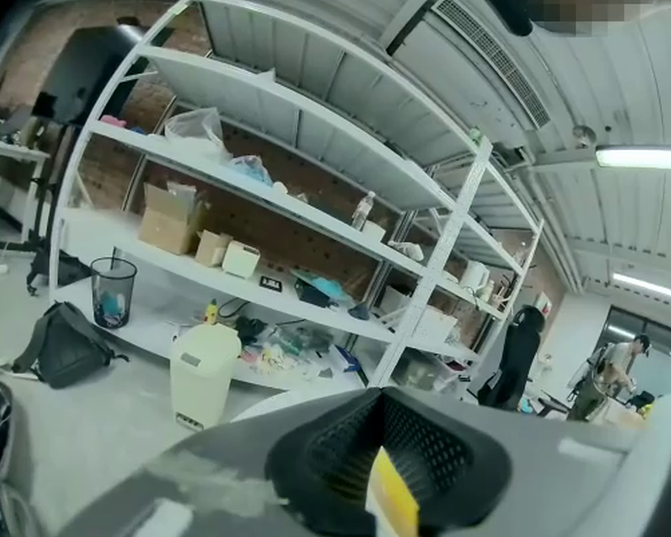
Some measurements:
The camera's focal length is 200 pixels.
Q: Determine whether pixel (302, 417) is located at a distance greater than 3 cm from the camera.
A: Yes.
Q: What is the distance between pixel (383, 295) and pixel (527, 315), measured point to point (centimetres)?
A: 110.4 cm.
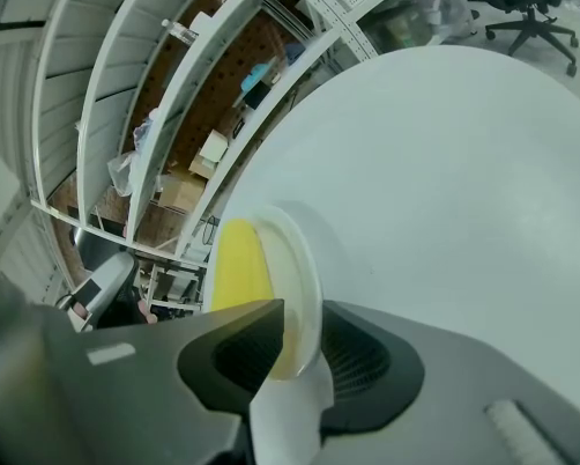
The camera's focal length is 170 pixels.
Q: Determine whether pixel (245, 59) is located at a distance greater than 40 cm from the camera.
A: Yes.
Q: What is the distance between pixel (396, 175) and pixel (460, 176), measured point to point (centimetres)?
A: 4.3 cm.
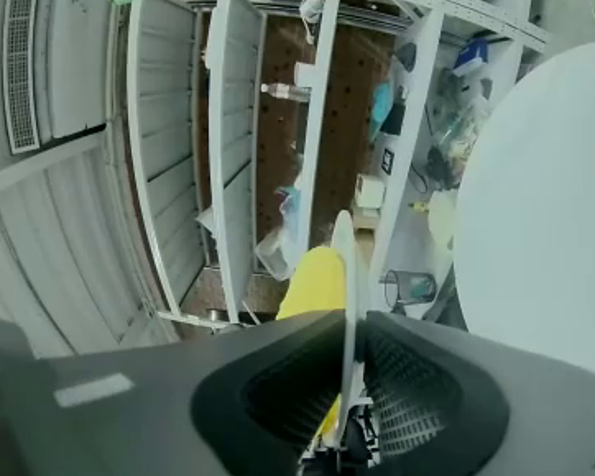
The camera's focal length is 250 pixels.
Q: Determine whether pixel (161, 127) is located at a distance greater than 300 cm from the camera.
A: No.
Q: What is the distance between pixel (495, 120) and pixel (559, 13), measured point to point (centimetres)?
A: 104.6 cm.
